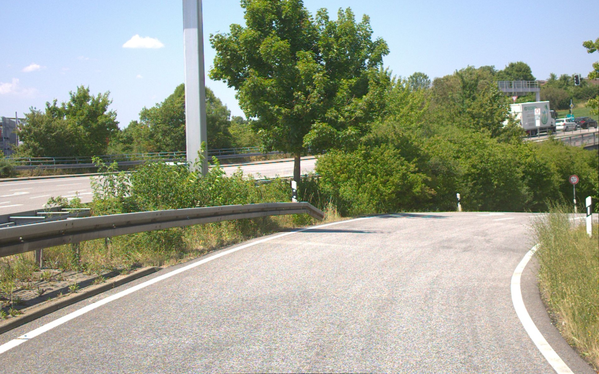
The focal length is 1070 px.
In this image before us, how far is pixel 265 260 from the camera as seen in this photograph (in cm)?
1730

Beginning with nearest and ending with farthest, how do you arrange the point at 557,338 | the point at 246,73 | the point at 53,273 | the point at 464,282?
the point at 557,338 < the point at 53,273 < the point at 464,282 < the point at 246,73

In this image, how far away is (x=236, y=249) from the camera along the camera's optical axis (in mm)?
18962

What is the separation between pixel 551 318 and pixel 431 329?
174cm

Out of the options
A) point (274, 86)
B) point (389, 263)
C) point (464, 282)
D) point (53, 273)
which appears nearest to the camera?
point (53, 273)

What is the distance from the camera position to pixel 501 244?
75.5 ft

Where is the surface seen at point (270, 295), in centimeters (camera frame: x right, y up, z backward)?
(-32, -134, -1278)

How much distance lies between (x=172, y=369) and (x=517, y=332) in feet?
12.3

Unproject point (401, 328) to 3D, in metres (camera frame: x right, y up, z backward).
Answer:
(1.01, -1.40, -10.30)

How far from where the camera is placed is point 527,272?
16.6 metres

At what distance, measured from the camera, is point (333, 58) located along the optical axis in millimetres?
34152

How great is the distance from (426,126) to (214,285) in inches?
1604

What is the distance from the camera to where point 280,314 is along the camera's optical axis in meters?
11.2

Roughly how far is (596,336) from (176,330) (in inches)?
152

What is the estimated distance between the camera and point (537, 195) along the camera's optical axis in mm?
62018

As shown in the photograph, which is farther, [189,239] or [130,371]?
[189,239]

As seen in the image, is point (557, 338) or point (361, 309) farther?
point (361, 309)

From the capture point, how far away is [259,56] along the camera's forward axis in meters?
35.1

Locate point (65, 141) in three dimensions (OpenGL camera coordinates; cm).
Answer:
(-1684, 303, -7768)

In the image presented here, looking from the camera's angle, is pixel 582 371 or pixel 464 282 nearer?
pixel 582 371

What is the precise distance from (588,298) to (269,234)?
12.6 metres

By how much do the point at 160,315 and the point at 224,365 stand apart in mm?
2775

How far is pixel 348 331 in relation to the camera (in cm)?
1008
